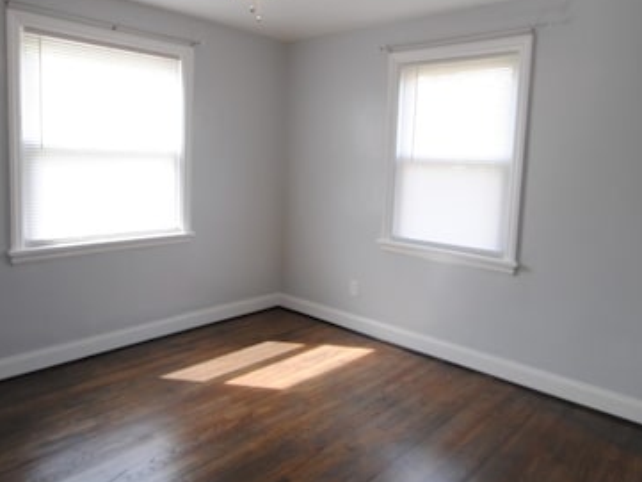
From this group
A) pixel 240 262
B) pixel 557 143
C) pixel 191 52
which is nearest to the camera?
pixel 557 143

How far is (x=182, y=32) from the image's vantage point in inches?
136

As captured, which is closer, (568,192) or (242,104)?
(568,192)

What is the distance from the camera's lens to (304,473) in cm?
226

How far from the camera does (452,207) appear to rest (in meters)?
3.44

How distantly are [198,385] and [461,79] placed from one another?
8.78 ft

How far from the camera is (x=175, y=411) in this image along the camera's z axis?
2708 millimetres

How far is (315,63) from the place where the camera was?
4.05 m

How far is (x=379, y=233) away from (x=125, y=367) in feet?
6.82

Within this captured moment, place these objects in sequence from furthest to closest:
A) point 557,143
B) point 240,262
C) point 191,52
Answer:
point 240,262 > point 191,52 > point 557,143

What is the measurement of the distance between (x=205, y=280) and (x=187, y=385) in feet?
3.74

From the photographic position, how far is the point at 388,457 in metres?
2.42

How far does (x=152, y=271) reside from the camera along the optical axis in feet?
11.9

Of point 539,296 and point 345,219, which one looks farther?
point 345,219

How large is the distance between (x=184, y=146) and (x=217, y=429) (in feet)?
6.81

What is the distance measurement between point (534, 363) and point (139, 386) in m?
2.48

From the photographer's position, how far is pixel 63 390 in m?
2.90

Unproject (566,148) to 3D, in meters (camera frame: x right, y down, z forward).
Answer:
(1.48, -0.57, 2.87)

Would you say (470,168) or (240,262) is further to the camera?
(240,262)

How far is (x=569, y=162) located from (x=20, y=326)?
11.6ft

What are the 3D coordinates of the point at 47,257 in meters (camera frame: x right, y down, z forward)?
(-1.76, 0.09, 3.03)

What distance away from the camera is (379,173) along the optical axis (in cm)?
378

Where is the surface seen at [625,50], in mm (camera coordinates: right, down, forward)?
(1692, -1070, 2610)
